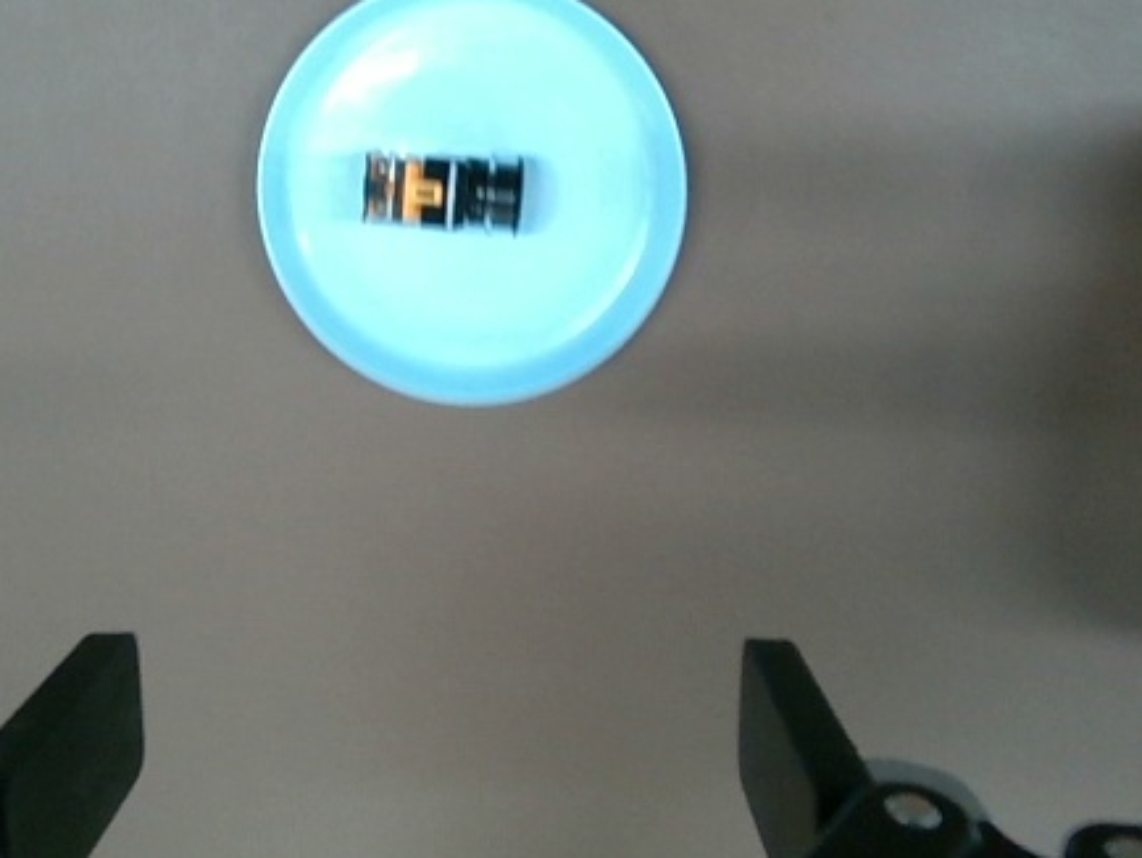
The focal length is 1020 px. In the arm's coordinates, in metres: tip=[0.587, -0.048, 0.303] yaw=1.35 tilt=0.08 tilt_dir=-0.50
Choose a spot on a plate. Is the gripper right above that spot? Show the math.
Plate: at (474, 327)
Spot straight below the gripper: (498, 333)
Error right in the picture ≈ -0.011 m
Error up in the picture ≈ 0.004 m
Picture right, in the arm's axes = (cos(yaw), sin(yaw)) = (cos(1.35), sin(1.35)) = (0.219, 0.976)
Picture up, in the arm's axes = (-sin(yaw), cos(yaw)) = (-0.976, 0.219)
Move = error right × picture right + error up × picture up = -0.011 × (0.219, 0.976) + 0.004 × (-0.976, 0.219) = (-0.006, -0.010) m
New position = tip + move = (0.587, -0.048) + (-0.006, -0.010) = (0.581, -0.058) m
Distance to move = √((-0.006)² + (-0.010)²) = 0.012 m
Lined up (within 0.02 m)? 0.012 < 0.02, so yes
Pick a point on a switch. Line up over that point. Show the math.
Switch: at (448, 188)
Spot straight below the gripper: (498, 333)
Error right in the picture ≈ -0.018 m
Error up in the picture ≈ 0.069 m
Picture right, in the arm's axes = (cos(yaw), sin(yaw)) = (cos(1.35), sin(1.35)) = (0.219, 0.976)
Picture up, in the arm's axes = (-sin(yaw), cos(yaw)) = (-0.976, 0.219)
Move = error right × picture right + error up × picture up = -0.018 × (0.219, 0.976) + 0.069 × (-0.976, 0.219) = (-0.071, -0.002) m
New position = tip + move = (0.587, -0.048) + (-0.071, -0.002) = (0.516, -0.050) m
Distance to move = √((-0.071)² + (-0.002)²) = 0.071 m
Lined up before moving (within 0.02 m)? 0.071 ≥ 0.02, so no
